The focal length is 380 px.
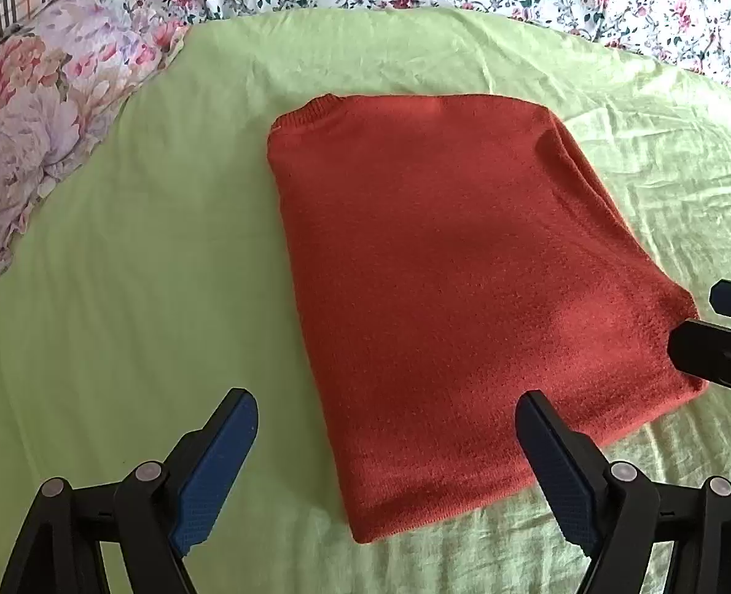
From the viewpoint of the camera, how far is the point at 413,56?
34.5 cm

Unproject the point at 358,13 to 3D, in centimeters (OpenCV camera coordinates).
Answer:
(-1.5, -35.5, 38.1)

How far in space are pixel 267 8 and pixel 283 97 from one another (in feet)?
0.813

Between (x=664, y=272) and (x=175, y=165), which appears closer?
(x=664, y=272)

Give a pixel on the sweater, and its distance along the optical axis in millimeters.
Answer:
(456, 278), 214 millimeters

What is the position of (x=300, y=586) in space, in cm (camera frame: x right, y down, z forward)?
(-4.1, 17.0, 17.3)

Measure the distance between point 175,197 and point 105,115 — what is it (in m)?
0.248

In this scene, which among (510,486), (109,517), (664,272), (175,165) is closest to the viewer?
(109,517)

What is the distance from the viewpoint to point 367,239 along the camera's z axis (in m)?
0.227

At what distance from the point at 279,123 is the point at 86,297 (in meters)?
0.217

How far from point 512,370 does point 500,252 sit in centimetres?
7.2

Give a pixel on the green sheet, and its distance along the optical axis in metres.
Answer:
(118, 278), 0.246 metres

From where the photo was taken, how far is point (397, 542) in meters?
0.182

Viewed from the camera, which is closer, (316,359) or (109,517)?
(109,517)

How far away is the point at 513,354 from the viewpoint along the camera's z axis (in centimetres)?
19.2

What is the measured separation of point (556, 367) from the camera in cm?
18.8

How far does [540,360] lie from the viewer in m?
0.190

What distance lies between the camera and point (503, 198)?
23.8cm

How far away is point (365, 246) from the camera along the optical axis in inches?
8.86
